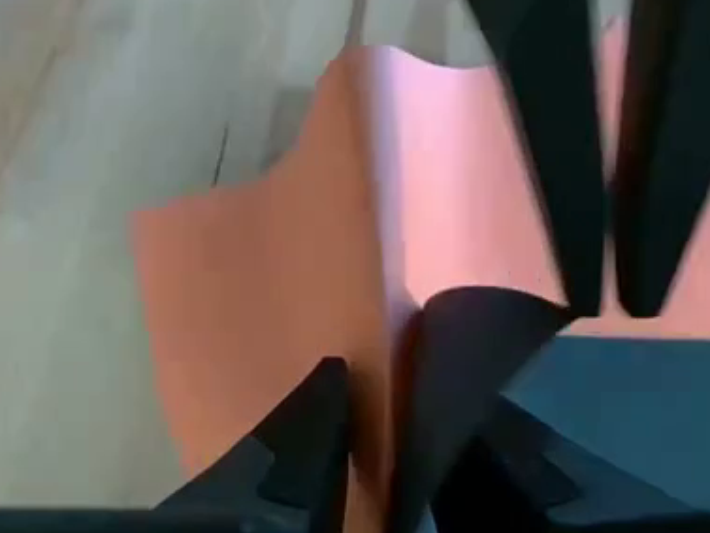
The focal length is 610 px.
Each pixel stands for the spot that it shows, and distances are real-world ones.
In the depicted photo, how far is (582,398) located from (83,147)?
0.131 metres

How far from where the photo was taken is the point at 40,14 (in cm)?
16.9

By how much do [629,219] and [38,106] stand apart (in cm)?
14.5

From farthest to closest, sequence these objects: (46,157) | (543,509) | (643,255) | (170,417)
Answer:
(46,157), (170,417), (643,255), (543,509)

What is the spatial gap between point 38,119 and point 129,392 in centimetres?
7.8

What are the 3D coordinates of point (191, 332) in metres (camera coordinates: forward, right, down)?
(0.130, -0.035, 0.014)

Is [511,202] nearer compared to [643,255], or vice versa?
[643,255]

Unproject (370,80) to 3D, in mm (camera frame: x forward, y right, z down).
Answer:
(156, 4, -47)

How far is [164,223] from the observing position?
0.467 ft

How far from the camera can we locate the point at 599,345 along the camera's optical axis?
0.430 ft

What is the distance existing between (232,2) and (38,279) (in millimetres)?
93

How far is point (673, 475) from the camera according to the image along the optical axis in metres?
0.120

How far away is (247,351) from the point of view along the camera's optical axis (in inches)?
5.03

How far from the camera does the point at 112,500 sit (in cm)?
11.8

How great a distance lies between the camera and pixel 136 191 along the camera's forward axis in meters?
0.146

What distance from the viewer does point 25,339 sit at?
13.1 cm

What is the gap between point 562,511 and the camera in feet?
0.191

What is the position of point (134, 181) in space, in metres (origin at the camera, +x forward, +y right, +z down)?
(0.147, -0.054, -0.021)

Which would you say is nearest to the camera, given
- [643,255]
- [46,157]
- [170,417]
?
[643,255]

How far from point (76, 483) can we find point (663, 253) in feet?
0.370

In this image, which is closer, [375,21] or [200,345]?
[200,345]

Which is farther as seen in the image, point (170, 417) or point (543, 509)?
point (170, 417)
